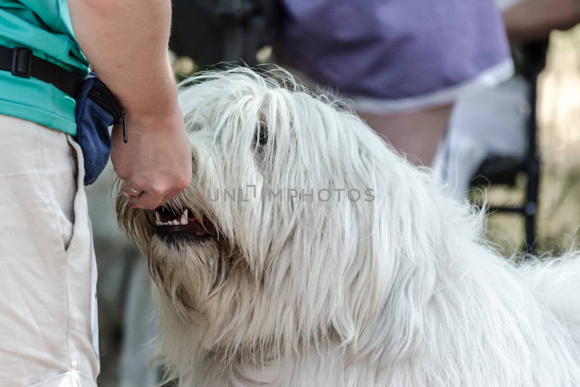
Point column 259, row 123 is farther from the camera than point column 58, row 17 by 28cm.
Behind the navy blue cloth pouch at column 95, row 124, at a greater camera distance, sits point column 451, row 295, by 21cm.
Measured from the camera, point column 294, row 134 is 141cm away.
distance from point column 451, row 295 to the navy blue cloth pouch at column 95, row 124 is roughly 57cm
